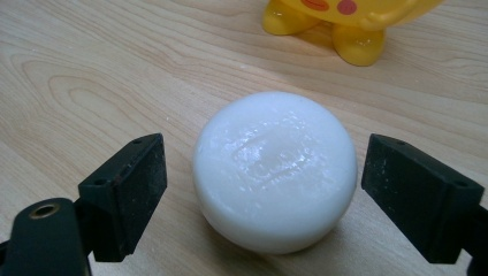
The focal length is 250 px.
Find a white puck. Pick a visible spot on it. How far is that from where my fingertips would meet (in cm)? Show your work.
Where the fingertips would meet: at (263, 152), depth ≈ 11.2 cm
White puck: at (274, 169), depth ≈ 9.2 cm
Forward = object depth - fingertip depth = 9.2 - 11.2 = -2.0 cm
Right of the fingertips ≈ 0.2 cm
Down from the fingertips ≈ 0.5 cm
Distance = √(forward² + right² + down²) = √((-2.0)² + 0.2² + 0.5²) = 2.1 cm
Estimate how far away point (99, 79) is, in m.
0.17
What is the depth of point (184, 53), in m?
0.18
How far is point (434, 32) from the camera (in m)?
0.18
